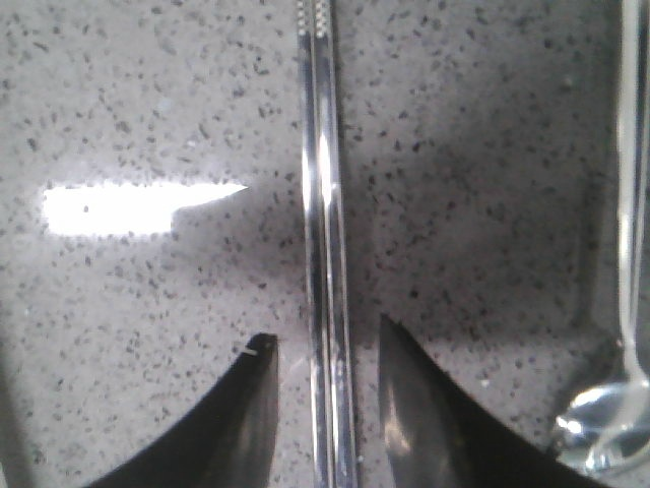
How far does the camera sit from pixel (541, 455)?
6.7 cm
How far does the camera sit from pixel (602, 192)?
13.5 cm
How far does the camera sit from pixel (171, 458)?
6.8 cm
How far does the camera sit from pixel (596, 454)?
15.8 cm
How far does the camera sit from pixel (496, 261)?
14.1 cm
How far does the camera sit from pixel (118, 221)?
13.9 cm
